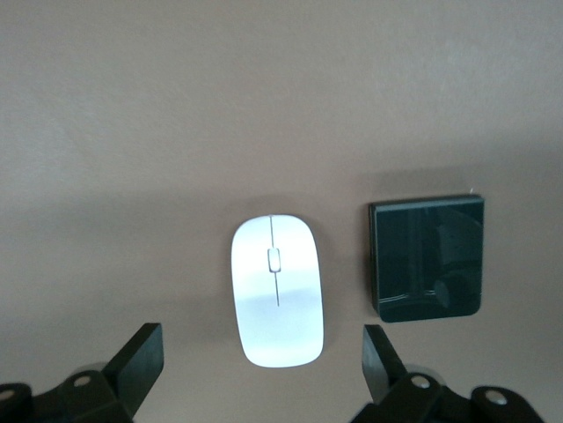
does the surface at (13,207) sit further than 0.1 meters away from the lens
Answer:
yes
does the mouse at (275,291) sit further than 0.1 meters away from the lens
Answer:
yes
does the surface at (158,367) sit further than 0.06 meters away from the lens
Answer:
yes
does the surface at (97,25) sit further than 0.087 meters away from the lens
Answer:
yes
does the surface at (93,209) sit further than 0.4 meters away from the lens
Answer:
no
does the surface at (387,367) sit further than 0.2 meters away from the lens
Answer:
no
